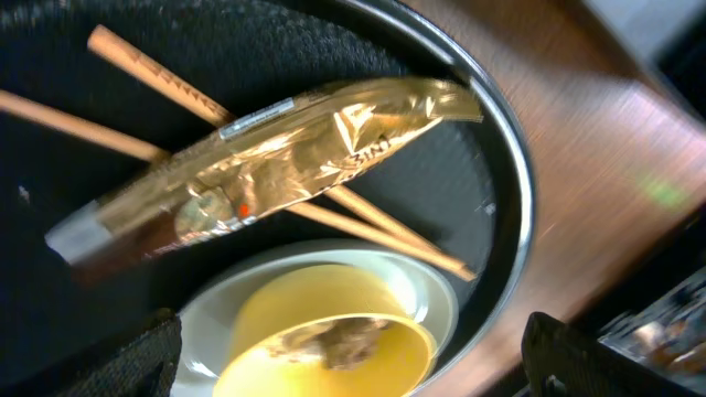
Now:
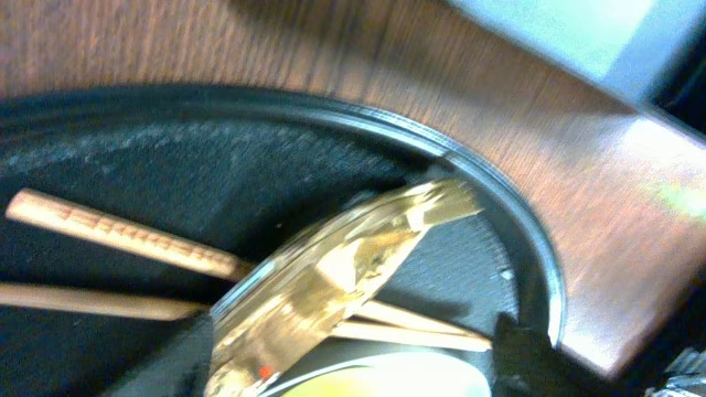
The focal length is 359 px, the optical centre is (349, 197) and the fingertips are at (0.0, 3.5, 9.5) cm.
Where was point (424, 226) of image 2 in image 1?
[434, 116]
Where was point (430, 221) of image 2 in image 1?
[440, 113]
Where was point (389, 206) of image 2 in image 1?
[409, 87]
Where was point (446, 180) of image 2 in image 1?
[462, 91]
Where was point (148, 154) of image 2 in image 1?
[214, 19]
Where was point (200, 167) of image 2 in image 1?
[256, 41]
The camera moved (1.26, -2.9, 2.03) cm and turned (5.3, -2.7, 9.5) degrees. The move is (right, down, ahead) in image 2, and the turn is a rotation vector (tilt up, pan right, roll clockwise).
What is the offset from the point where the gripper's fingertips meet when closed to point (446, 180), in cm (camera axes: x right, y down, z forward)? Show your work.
In image 1: (462, 91)
Lens distortion: small
Without the rotation = (462, 91) rotated by (-5.3, 2.7, -9.5) degrees = (461, 107)
Shift in y = 107 - 180 = -73 px
Pixels from centre = 107 - 197 = -90 px
Depth = (focal length * move down - pixels from centre * move ahead) / shift = (359 * (-2.9) - (-90) * 2.03) / (-73) = (-1041.1 - (-182.7)) / (-73) = -858.4 / (-73) = 11.8 cm
Right of the camera = (x - centre x) * depth / focal length = (446 - 349) * 11.8 / 359 = 3.2 cm
Down from the camera = (y - centre y) * depth / focal length = (180 - 197) * 11.8 / 359 = -0.6 cm
From the fingertips = (right, down, depth) - fingertips = (3.2, -0.6, 11.8) - (0.0, 3.5, 9.5) = (3.2, -4.1, 2.3) cm
If I closed now, would that point be between the fingertips? no
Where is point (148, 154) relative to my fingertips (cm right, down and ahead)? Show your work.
In image 1: (214, 19)
Lens distortion: small
Without the rotation = (214, 19) rotated by (-5.3, 2.7, -9.5) degrees = (214, 83)
Shift in y = 83 - 154 = -71 px
Pixels from centre = 83 - 197 = -114 px
Depth = (focal length * move down - pixels from centre * move ahead) / shift = (359 * (-2.9) - (-114) * 2.03) / (-71) = (-1041.1 - (-231.42)) / (-71) = -809.68 / (-71) = 11.4 cm
Right of the camera = (x - centre x) * depth / focal length = (148 - 349) * 11.4 / 359 = -6.4 cm
Down from the camera = (y - centre y) * depth / focal length = (154 - 197) * 11.4 / 359 = -1.4 cm
From the fingertips = (right, down, depth) - fingertips = (-6.4, -1.4, 11.4) - (0.0, 3.5, 9.5) = (-6.4, -4.9, 1.9) cm
If I closed now, would that point be between the fingertips? no
